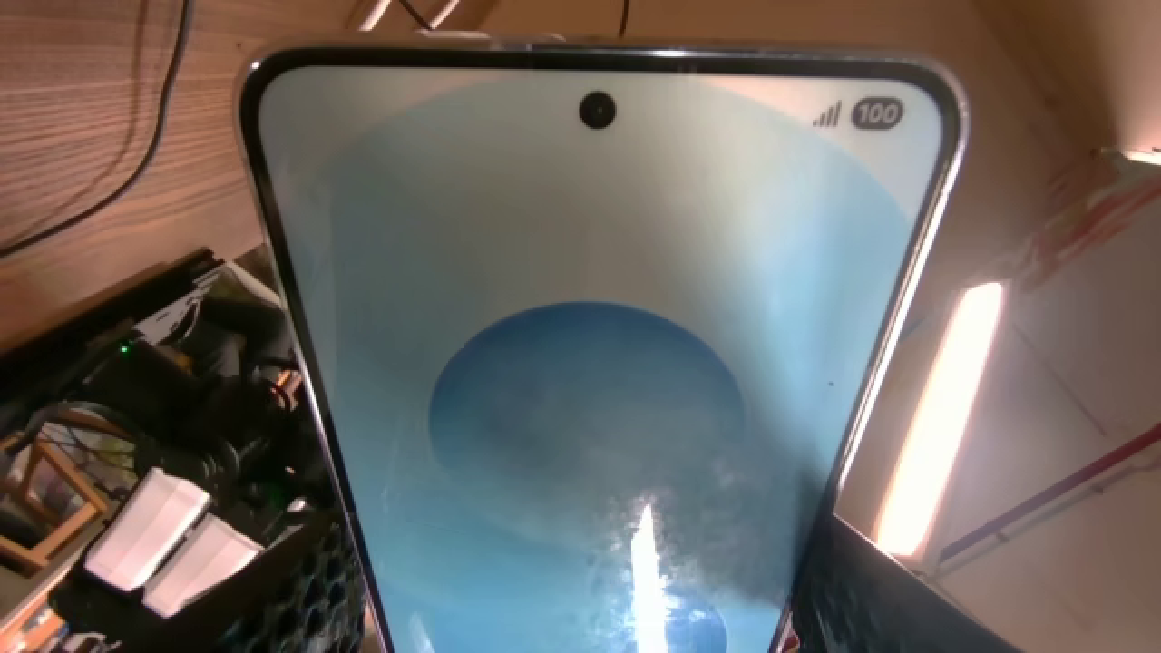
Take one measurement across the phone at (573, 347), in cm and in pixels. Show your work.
True size: about 7.6 cm
Edges: (300, 347), (889, 347)
Size in pixels = 889 - 300 = 589 px
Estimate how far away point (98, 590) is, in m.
0.539
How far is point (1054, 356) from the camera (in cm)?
204.0
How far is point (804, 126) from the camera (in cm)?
6.3
